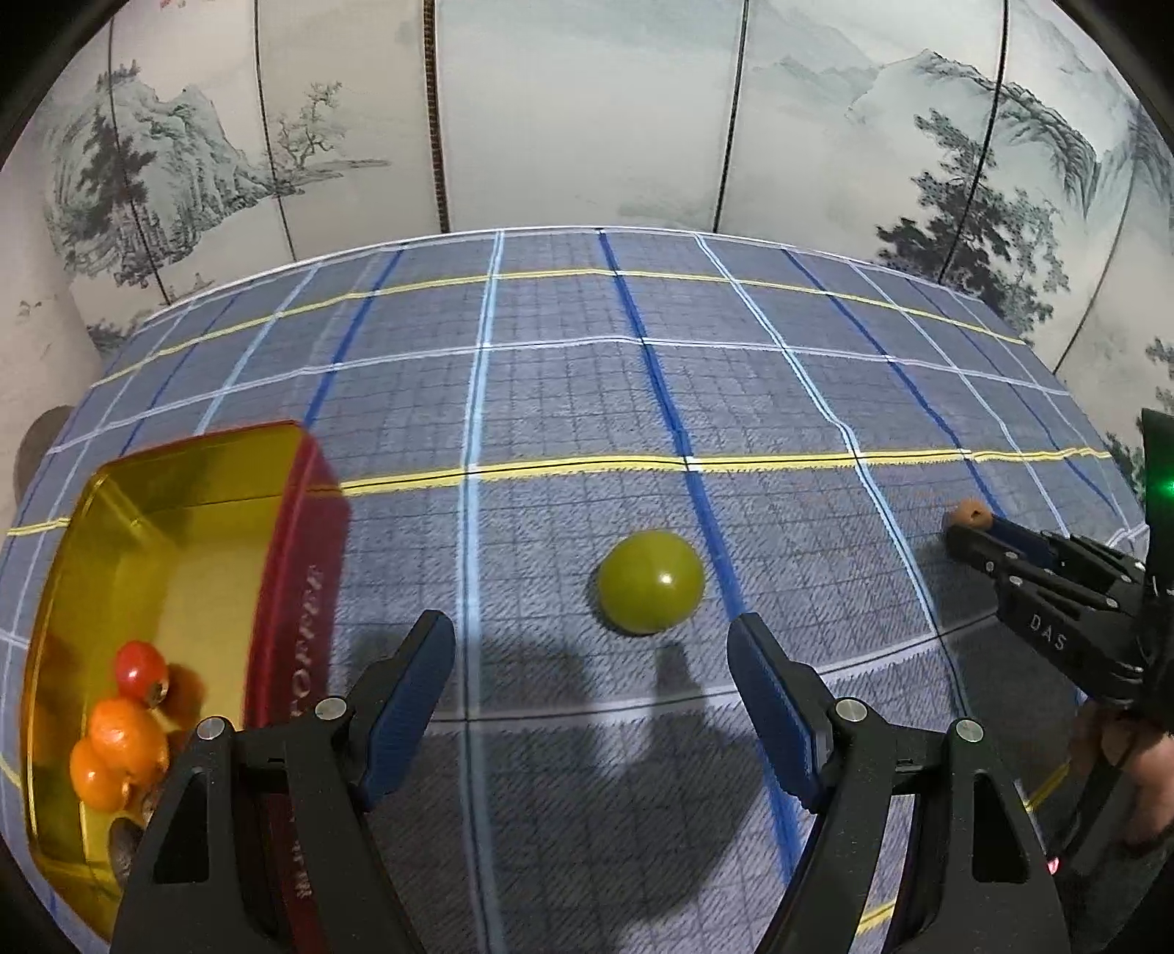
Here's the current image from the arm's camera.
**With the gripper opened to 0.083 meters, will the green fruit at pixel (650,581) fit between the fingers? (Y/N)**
Y

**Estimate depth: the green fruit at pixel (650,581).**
Seen from the camera, the green fruit at pixel (650,581) lies at a depth of 14.1 centimeters.

